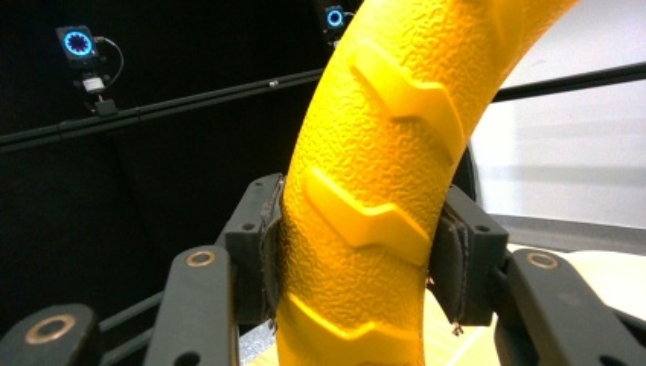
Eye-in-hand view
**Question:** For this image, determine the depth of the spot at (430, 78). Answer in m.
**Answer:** It's about 0.064 m away.

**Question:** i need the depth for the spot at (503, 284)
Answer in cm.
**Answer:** I'd say 7.1 cm.

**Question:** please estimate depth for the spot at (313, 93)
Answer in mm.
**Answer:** Approximately 1362 mm.

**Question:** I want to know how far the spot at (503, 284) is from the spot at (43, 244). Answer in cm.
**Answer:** Looks like 115.5 cm.

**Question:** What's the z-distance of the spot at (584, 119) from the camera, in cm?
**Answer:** 138.3 cm, roughly.

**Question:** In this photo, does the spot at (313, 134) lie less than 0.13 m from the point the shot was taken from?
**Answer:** Yes

